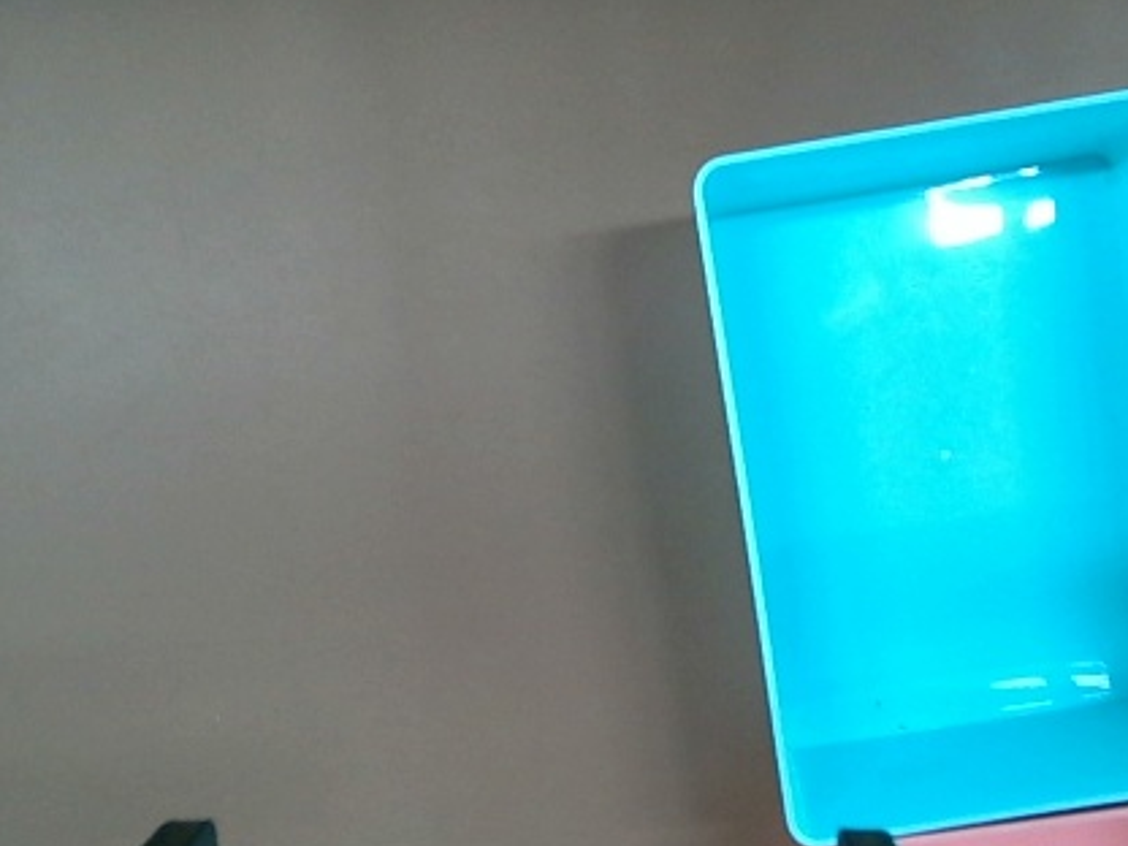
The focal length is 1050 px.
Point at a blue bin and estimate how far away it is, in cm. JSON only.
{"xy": [988, 329], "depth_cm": 56.2}
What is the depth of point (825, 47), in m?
0.55
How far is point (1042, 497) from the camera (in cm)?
56.9
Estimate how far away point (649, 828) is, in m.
0.59
